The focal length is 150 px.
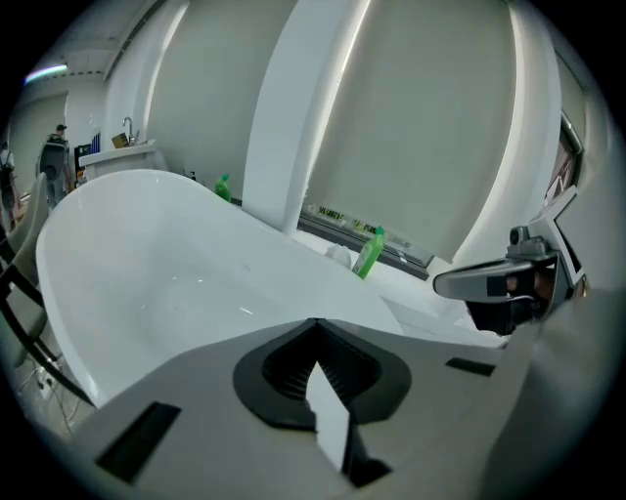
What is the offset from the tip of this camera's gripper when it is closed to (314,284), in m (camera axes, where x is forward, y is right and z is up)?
(0.393, -0.004, -0.073)

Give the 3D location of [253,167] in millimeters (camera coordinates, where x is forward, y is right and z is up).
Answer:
(484, -220, 300)

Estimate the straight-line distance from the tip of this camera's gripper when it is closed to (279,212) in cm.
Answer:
48.9

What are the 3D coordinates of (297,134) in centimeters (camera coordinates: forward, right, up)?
(39.7, -4.9, 36.2)

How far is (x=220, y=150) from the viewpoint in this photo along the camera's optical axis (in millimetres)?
661

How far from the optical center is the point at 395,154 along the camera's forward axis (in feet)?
1.54

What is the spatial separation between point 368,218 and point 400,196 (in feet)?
0.53

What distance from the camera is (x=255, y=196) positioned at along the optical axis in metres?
0.54

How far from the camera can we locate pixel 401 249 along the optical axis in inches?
32.97

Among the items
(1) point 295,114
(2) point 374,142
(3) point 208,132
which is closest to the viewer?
(1) point 295,114

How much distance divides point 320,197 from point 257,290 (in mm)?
499

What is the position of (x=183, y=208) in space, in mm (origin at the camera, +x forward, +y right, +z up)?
(559, -621, 191)

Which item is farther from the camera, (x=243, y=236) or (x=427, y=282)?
(x=427, y=282)

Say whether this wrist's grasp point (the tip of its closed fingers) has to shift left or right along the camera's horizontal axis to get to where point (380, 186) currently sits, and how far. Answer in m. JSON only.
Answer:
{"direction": "right", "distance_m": 0.262}

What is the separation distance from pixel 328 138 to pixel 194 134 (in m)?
0.87

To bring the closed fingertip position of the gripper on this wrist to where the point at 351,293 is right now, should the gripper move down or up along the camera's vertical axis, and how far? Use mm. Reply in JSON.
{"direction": "down", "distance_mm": 87}

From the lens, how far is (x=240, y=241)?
56.1cm

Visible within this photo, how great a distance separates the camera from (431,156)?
0.43m

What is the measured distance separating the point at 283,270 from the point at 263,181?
1.110ft

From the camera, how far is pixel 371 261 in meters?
0.54

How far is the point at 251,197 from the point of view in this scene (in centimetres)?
54.2

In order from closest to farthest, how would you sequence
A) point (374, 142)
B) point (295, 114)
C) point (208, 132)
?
point (295, 114)
point (374, 142)
point (208, 132)

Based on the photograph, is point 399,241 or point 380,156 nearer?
point 380,156

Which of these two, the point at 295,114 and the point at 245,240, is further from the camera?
the point at 245,240

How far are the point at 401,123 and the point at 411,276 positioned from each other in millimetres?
735

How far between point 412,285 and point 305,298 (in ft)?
1.80

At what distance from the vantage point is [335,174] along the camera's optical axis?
57.5 centimetres
